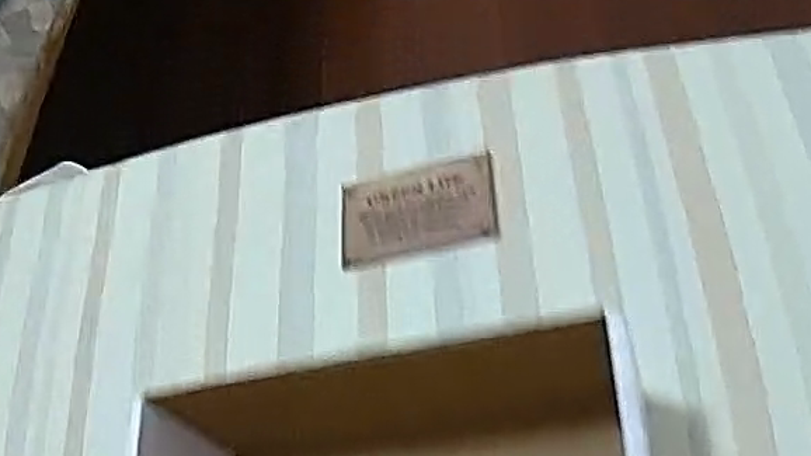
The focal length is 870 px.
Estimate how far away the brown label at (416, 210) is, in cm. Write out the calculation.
Real span ≈ 7.3 cm
Edge pixels: (343, 227), (495, 193)
Apparent span = √((495 - 343)² + (227 - 193)²) = 156 px
Distance = focal length · real span / apparent span = 870 · 7.3 / 156 = 40.7 cm
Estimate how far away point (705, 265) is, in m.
0.340
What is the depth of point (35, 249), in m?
0.474
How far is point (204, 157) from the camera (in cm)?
45.7
